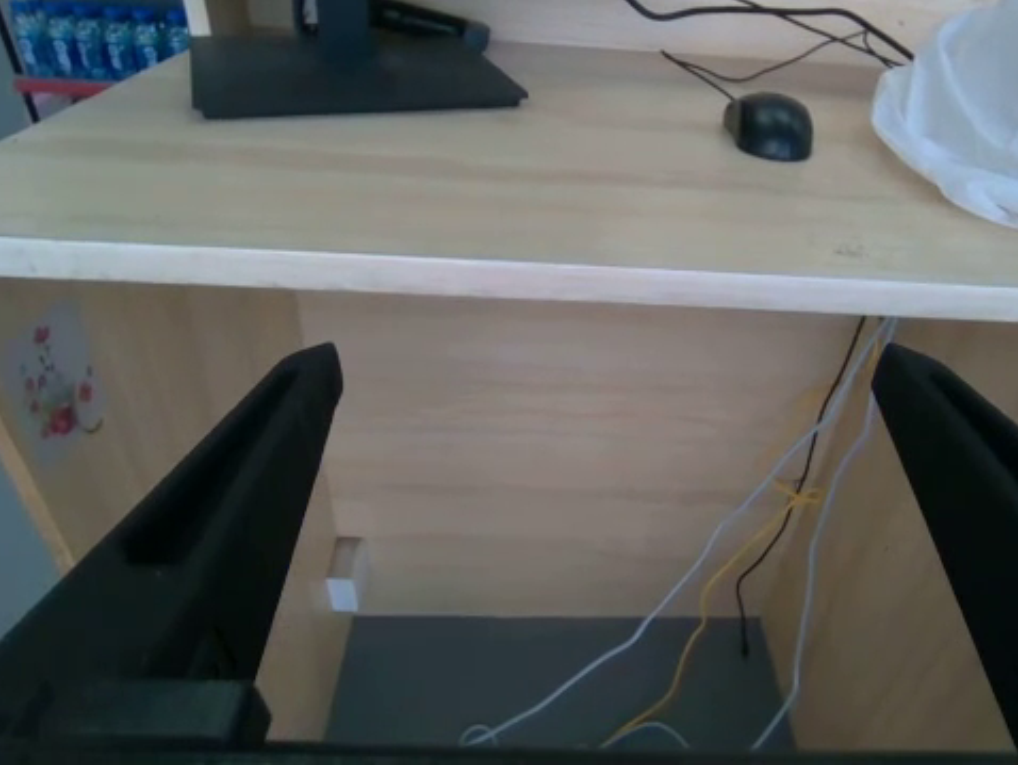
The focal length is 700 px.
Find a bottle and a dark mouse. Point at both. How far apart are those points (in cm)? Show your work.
Bottle: at (120, 43), depth ≈ 151.7 cm
Dark mouse: at (767, 122), depth ≈ 44.8 cm
Difference in the image plane ≈ 125.9 cm
Depth difference = 151.7 − 44.8 = 106.9 cm
Distance = √(difference in the image plane² + depth difference²) = √(125.9² + 106.9²) = 165.2 cm
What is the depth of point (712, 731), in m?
1.10
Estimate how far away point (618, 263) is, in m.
0.33
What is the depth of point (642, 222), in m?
0.36
